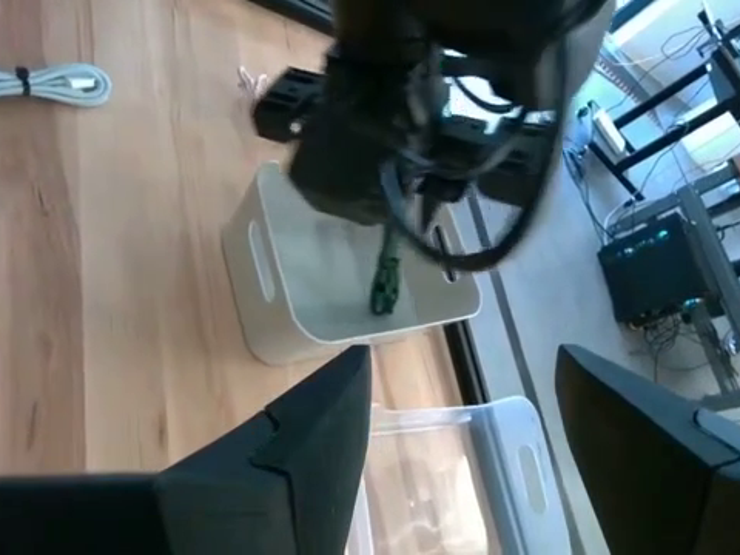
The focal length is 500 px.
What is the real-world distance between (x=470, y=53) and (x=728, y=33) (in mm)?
3227

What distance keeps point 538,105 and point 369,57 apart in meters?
0.088

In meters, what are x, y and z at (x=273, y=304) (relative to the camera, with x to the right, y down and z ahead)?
(-0.063, 0.018, 0.343)

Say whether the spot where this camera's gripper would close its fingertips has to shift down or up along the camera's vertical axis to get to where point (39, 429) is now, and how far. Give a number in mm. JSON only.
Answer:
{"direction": "down", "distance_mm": 66}

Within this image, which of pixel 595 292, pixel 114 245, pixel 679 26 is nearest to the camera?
pixel 114 245

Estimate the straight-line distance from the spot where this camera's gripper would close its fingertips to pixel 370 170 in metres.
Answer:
0.158

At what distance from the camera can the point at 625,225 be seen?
114.25 inches

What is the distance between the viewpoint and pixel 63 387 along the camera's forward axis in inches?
12.22

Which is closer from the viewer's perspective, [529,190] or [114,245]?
[529,190]

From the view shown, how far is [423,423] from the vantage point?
45.3 cm

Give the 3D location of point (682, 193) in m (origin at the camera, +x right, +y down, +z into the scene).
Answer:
(1.741, -0.470, 2.603)

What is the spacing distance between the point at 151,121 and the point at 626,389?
0.424 metres

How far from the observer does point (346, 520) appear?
0.280 feet

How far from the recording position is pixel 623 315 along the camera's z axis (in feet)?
8.606

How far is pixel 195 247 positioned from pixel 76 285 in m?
0.084

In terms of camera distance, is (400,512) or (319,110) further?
(400,512)

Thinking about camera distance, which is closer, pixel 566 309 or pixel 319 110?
pixel 319 110

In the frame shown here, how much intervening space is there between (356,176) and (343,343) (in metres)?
0.128

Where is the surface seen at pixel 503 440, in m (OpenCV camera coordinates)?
(0.122, 0.149, 0.445)

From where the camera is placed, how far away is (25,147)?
0.351m

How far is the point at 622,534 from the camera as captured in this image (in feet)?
0.245

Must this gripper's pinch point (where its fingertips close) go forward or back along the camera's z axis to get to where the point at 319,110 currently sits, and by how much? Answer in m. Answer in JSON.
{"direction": "forward", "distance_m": 0.151}

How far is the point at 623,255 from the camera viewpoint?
105.57 inches

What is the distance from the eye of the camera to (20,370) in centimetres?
30.1

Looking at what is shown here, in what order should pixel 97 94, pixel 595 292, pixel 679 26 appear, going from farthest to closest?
pixel 679 26
pixel 595 292
pixel 97 94

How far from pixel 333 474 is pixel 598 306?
9.202 ft

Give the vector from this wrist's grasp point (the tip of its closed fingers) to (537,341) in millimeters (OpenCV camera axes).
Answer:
(721, 265, 2039)
